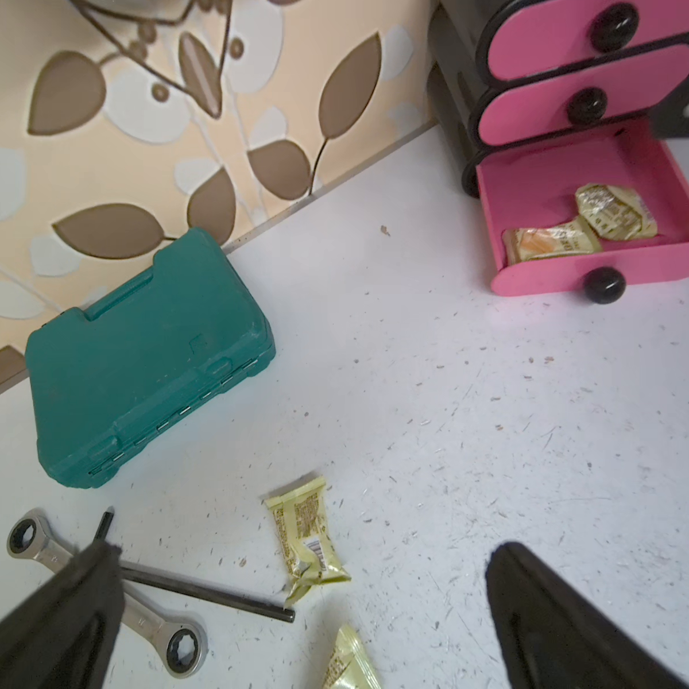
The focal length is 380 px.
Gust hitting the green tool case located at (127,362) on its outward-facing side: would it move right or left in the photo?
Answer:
right
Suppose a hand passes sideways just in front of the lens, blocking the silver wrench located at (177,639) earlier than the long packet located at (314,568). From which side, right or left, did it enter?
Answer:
left
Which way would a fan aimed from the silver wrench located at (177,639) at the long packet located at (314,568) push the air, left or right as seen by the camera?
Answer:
right
